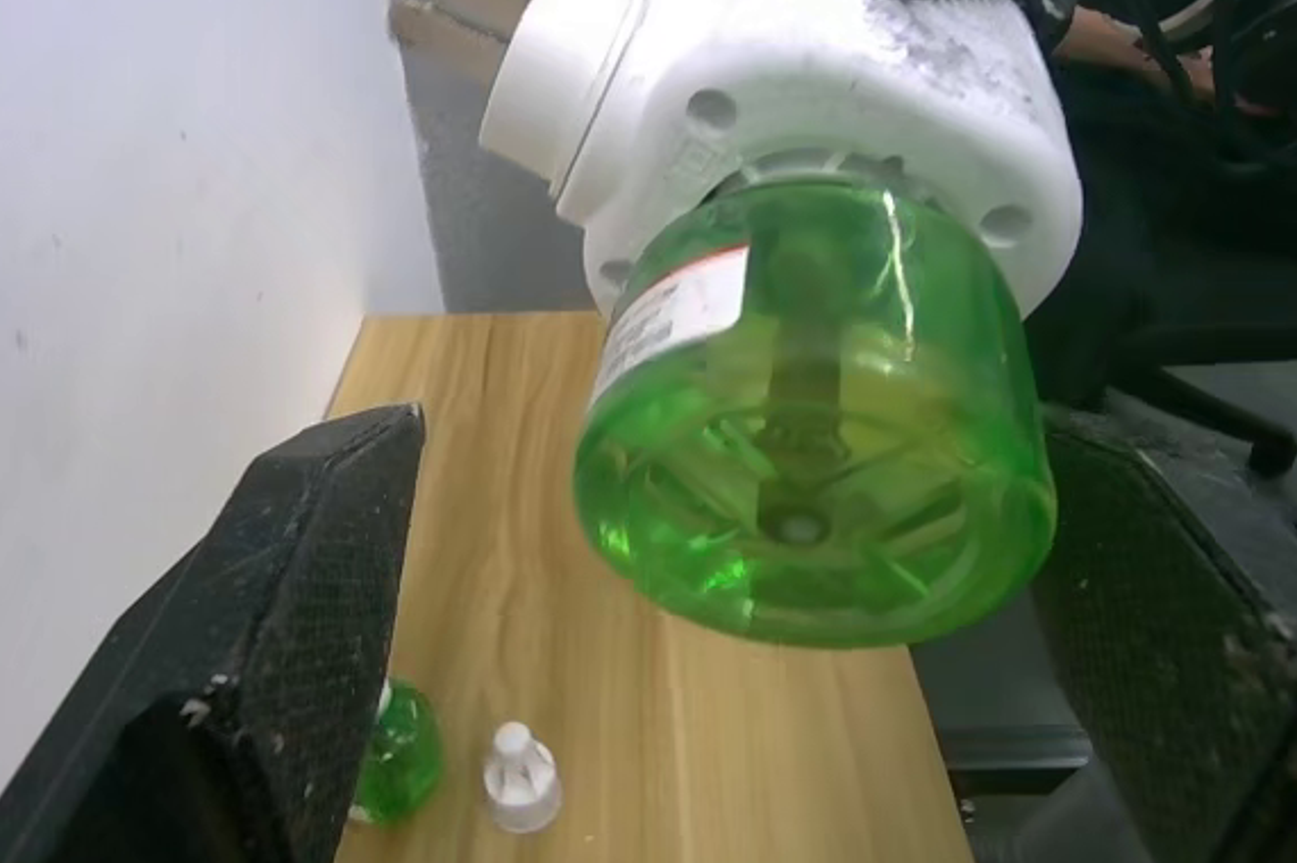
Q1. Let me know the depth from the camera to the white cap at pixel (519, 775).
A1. Approx. 31.9 centimeters

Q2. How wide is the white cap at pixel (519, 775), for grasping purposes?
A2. Approx. 2.6 centimeters

